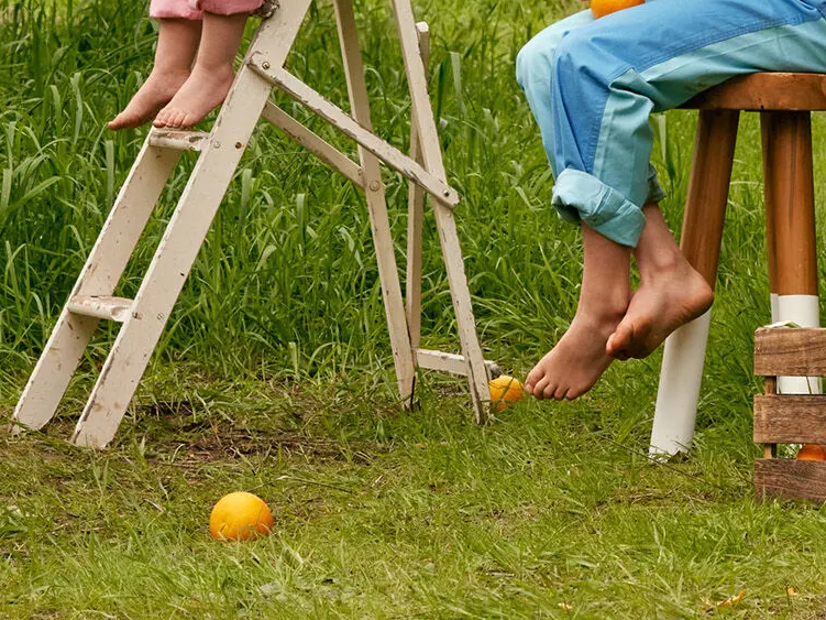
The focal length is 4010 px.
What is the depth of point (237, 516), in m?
5.859
